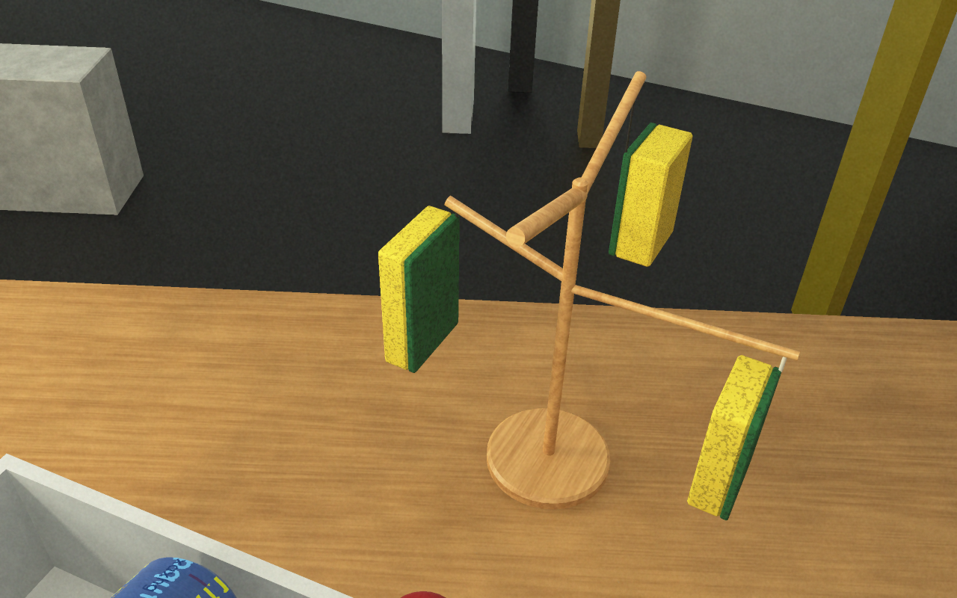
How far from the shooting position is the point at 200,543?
55.1cm

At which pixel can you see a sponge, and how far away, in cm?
[419, 287], 63.4 cm

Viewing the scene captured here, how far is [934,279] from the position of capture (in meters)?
2.514

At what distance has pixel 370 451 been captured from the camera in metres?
0.769

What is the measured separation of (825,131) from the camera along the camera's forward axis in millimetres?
3222

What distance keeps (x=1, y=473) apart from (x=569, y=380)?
19.48 inches

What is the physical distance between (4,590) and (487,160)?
8.182ft

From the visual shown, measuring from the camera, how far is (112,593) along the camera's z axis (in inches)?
25.59

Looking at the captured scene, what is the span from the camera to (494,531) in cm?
70.6

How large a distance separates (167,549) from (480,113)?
2840 millimetres

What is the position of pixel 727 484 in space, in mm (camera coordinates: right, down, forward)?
(172, 128, 589)

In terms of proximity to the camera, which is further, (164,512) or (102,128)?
(102,128)

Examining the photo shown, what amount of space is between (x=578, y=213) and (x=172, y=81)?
126.19 inches

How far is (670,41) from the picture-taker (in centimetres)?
338.1

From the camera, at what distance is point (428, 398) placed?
823 millimetres

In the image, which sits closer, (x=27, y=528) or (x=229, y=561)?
(x=229, y=561)

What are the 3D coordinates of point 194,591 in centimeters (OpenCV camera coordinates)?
(-16.3, 16.8, 49.0)

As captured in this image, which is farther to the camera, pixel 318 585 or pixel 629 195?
pixel 629 195
